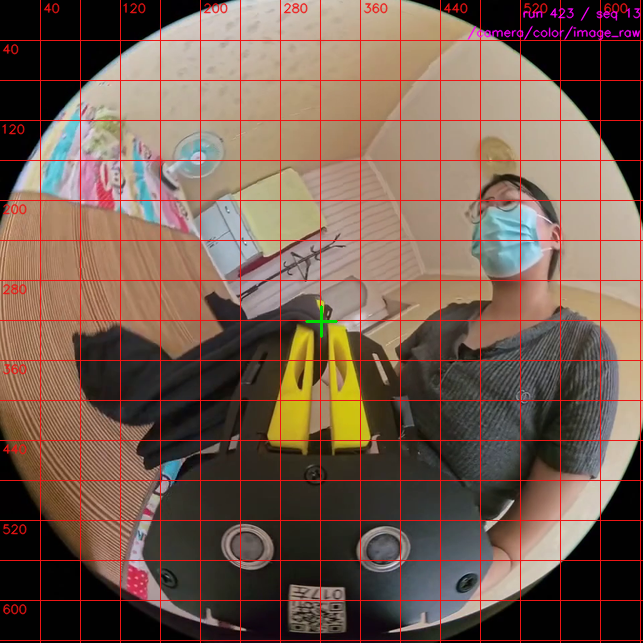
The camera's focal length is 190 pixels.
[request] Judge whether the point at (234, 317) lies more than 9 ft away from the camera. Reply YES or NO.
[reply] NO
